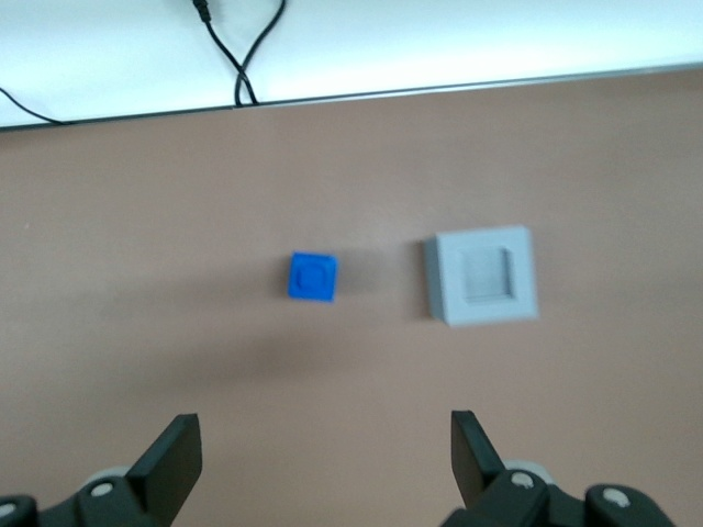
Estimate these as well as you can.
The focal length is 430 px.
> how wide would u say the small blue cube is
47 millimetres
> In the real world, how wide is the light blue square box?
112 millimetres
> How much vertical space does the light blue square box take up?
77 millimetres
